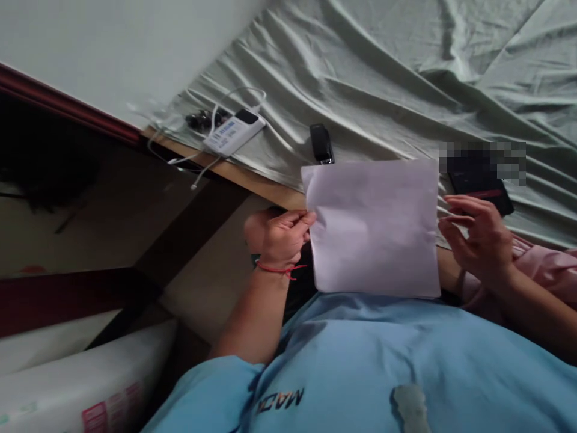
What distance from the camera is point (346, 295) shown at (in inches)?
12.34

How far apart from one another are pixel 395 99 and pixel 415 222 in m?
0.357

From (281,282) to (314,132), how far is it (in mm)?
366

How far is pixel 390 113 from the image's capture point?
358mm

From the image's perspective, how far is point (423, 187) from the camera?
0.247 metres

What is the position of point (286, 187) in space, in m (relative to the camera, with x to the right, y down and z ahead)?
(-0.001, -0.081, 0.430)

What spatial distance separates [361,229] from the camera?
29.7 centimetres

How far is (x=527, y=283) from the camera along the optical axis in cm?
15.2

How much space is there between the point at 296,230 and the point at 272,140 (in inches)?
12.59

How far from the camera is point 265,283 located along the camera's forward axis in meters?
0.296

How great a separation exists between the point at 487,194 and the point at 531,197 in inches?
2.86

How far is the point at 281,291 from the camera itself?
30.8cm

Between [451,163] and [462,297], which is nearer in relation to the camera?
[462,297]

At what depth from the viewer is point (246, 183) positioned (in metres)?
0.484

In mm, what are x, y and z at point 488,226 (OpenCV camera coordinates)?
(224, 14, 159)

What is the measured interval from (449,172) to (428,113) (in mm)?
178

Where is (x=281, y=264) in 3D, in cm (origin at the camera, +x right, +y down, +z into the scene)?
(-0.8, 9.2, 28.6)

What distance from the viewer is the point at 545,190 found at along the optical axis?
209mm

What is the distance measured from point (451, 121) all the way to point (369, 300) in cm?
46.6
